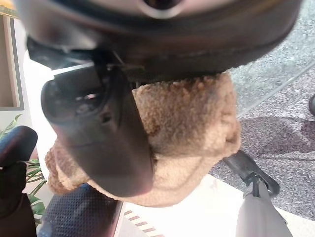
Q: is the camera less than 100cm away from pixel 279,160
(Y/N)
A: Y
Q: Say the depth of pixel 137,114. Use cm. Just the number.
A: 7.1
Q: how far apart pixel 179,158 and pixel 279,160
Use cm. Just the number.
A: 52.4
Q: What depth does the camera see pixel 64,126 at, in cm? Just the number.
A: 5.4
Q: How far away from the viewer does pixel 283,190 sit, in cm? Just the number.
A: 45.6
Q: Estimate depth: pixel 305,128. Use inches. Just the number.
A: 16.1
